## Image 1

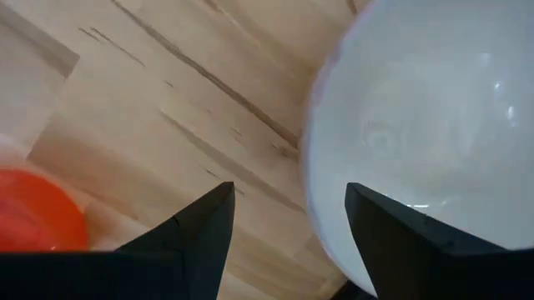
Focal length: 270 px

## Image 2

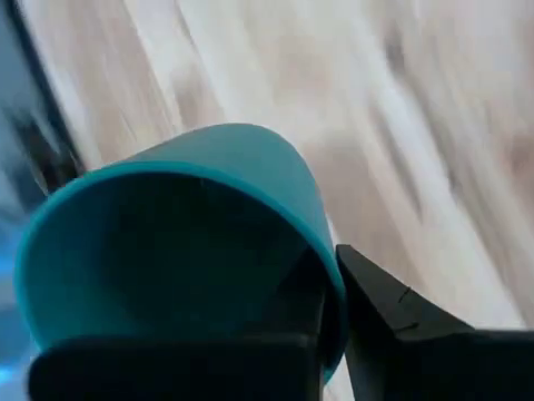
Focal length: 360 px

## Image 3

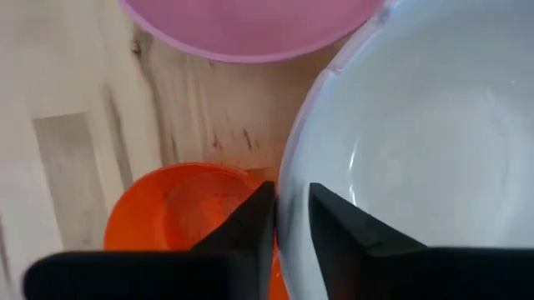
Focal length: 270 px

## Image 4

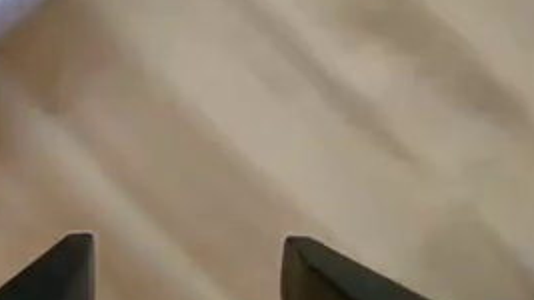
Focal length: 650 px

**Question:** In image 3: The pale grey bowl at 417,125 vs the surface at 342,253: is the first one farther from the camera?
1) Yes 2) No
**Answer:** 1) Yes

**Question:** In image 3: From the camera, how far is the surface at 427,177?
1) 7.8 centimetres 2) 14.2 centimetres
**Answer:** 2) 14.2 centimetres

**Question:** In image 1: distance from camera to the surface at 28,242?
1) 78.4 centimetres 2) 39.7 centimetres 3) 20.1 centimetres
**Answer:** 3) 20.1 centimetres

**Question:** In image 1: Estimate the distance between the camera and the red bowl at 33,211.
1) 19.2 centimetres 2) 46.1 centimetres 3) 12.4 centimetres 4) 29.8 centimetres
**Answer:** 1) 19.2 centimetres

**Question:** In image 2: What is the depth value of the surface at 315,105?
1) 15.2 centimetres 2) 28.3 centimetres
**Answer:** 2) 28.3 centimetres

